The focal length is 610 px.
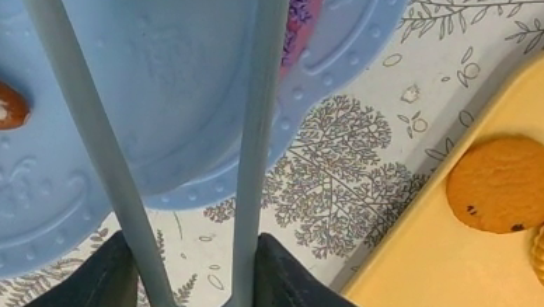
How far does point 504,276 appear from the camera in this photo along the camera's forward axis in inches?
10.77

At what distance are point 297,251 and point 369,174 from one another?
0.049 m

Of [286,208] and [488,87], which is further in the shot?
[286,208]

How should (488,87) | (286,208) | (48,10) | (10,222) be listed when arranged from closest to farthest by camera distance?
(48,10)
(10,222)
(488,87)
(286,208)

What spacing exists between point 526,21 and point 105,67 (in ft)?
0.545

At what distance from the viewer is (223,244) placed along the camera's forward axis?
11.17 inches

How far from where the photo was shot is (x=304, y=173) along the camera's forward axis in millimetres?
268

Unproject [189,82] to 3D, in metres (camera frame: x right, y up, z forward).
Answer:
(-0.021, 0.018, 0.150)

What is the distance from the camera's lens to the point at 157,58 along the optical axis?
0.487 ft

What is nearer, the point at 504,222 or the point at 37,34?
the point at 37,34

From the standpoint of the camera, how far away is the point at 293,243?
0.280m

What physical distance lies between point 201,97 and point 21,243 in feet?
0.216

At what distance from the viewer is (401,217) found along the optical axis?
26.5 centimetres

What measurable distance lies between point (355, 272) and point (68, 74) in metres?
0.180

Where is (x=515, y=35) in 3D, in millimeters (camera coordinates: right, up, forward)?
(90, 44, 242)

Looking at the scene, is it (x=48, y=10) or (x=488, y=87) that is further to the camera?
(x=488, y=87)

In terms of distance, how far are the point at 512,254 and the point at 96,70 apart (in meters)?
0.200

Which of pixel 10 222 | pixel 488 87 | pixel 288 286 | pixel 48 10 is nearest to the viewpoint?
pixel 288 286

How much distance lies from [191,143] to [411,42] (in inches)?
4.92

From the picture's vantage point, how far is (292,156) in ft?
0.873

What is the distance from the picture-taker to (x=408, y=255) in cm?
27.3

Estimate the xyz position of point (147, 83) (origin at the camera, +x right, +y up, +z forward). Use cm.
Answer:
(-3.1, 1.8, 15.0)

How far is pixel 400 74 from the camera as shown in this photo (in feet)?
0.822
